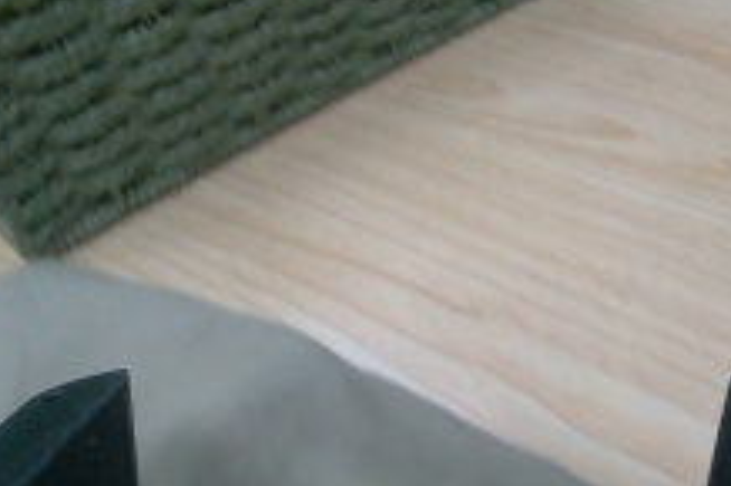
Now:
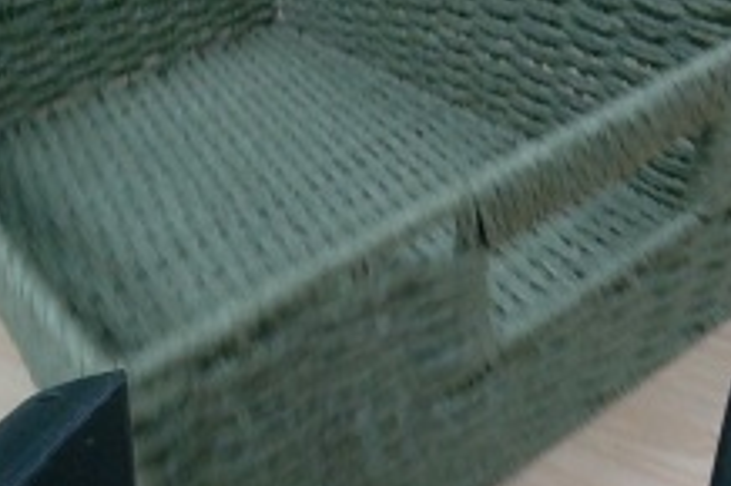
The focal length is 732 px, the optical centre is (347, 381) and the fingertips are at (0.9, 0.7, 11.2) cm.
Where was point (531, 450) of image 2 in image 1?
[319, 95]
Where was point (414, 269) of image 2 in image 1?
out of view
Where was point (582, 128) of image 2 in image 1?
out of view
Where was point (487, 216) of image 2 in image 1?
out of view
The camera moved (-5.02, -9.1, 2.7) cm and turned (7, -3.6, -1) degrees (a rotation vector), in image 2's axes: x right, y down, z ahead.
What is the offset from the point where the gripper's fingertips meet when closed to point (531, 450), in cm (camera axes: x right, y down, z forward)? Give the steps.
In image 1: (319, 95)
Lens distortion: small
Without the rotation = (319, 95) rotated by (-7, 3.6, 1) degrees = (369, 194)
Parallax in y = 194 − 450 = -256 px
Pixels from centre = 194 − 381 = -187 px
Depth = (focal length × move down − pixels from centre × move ahead) ÷ parallax = (732 × (-9.1) − (-187) × 2.7) ÷ (-256) = (-6661.2 − (-504.9)) ÷ (-256) = -6156.3 ÷ (-256) = 24.0 cm
Right of the camera = (x − centre x) × depth ÷ focal length = (531 − 347) × 24.0 ÷ 732 = 6.0 cm
Down from the camera = (y − centre y) × depth ÷ focal length = (450 − 381) × 24.0 ÷ 732 = 2.3 cm
From the fingertips = (right, down, depth) − fingertips = (6.0, 2.3, 24.0) − (0.9, 0.7, 11.2) = (5.1, 1.6, 12.8) cm
If I closed now, would that point be between the fingertips? no
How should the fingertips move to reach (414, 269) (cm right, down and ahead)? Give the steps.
In image 1: out of view, so can't triangulate
Depth by eye ≈ 15.0 cm
Right of the camera = (x − centre x) × depth ÷ focal length = (414 − 347) × 15.0 ÷ 732 = 1.4 cm
Down from the camera = (y − centre y) × depth ÷ focal length = (269 − 381) × 15.0 ÷ 732 = -2.3 cm
From the fingertips = (right, down, depth) − fingertips = (1.4, -2.3, 15.0) − (0.9, 0.7, 11.2) = (0.5, -3.0, 3.8) cm
If I closed now, would that point be between the fingertips? no
